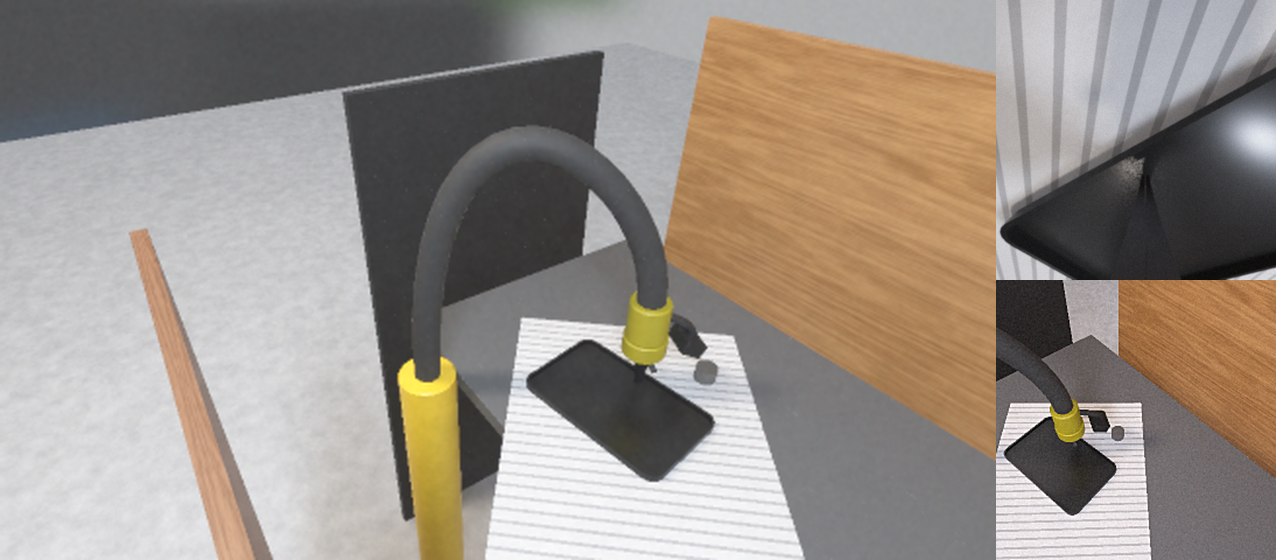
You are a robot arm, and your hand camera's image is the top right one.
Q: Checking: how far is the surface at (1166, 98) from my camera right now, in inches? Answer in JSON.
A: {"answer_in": 2.7}
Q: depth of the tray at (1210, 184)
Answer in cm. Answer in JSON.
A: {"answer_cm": 8.5}
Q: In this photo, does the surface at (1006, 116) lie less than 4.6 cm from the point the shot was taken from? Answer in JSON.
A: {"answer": false}
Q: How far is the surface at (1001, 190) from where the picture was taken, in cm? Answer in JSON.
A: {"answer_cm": 10.8}
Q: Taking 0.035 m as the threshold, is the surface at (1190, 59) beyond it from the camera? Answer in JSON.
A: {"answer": true}
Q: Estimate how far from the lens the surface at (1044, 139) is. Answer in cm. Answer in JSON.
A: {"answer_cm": 8.6}
